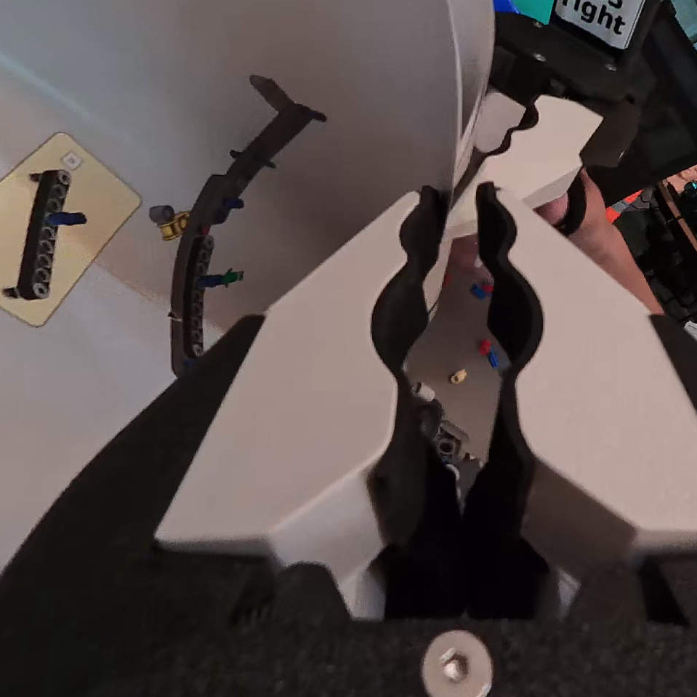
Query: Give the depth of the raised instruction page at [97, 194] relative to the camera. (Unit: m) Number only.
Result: 0.205
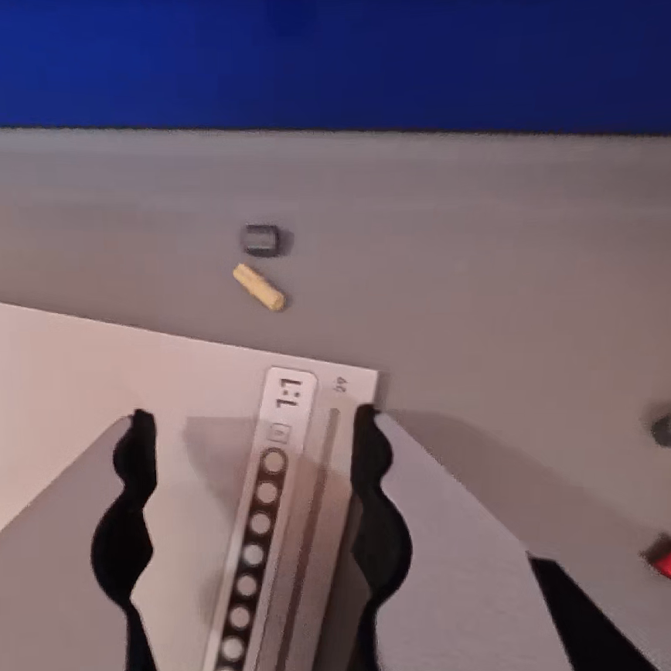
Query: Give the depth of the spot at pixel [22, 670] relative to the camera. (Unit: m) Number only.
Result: 0.063
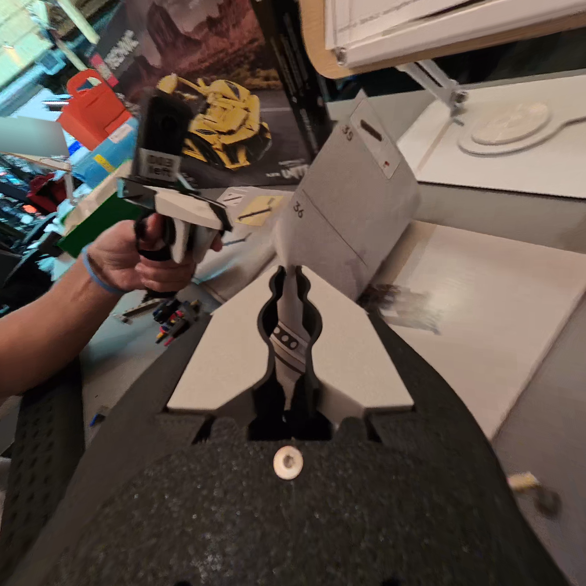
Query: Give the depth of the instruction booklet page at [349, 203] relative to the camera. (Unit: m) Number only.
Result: 0.167
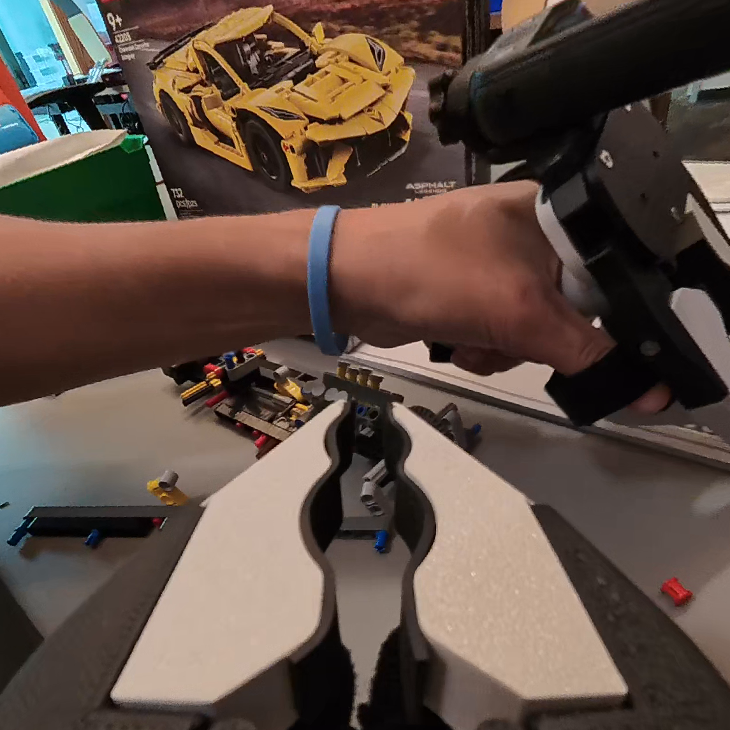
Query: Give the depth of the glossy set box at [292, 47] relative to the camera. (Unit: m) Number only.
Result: 0.521
